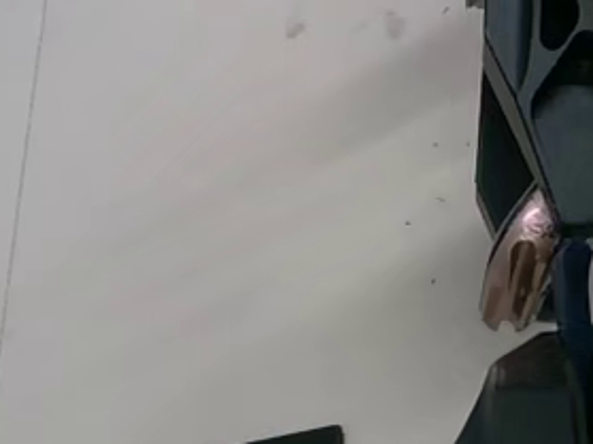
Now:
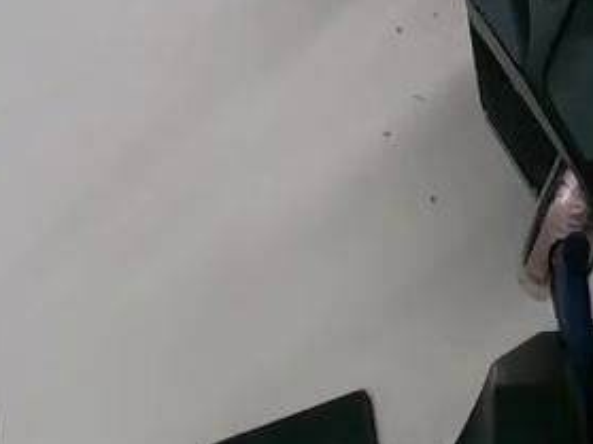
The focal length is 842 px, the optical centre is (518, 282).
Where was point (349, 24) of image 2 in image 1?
[396, 135]
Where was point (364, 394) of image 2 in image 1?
[338, 428]
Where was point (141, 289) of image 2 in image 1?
[162, 317]
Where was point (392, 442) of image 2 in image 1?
out of view
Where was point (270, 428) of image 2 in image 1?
out of view
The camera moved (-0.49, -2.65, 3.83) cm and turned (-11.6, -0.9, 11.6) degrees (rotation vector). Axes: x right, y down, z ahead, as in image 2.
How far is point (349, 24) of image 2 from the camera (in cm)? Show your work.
Match in image 1: (396, 135)
Lens distortion: small
Corrected for the turn = (396, 135) rotated by (11.6, 0.9, -11.6) degrees = (357, -19)
Parallax in y = -19 - 24 = -43 px
Pixels from centre = -19 - 282 = -301 px
Depth = (focal length * move down - pixels from centre * move ahead) / parallax = (842 * (-2.65) - (-301) * 3.83) / (-43) = (-2231.3 - (-1152.83)) / (-43) = -1078.47 / (-43) = 25.1 cm
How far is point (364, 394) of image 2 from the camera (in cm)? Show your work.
Match in image 1: (338, 428)
Lens distortion: small
Corrected for the turn = (338, 428) rotated by (11.6, 0.9, -11.6) degrees = (370, 288)
Parallax in y = 288 - 394 = -106 px
Pixels from centre = 288 - 282 = 6 px
Depth = (focal length * move down - pixels from centre * move ahead) / parallax = (842 * (-2.65) - 6 * 3.83) / (-106) = (-2231.3 - 22.98) / (-106) = -2254.28 / (-106) = 21.3 cm
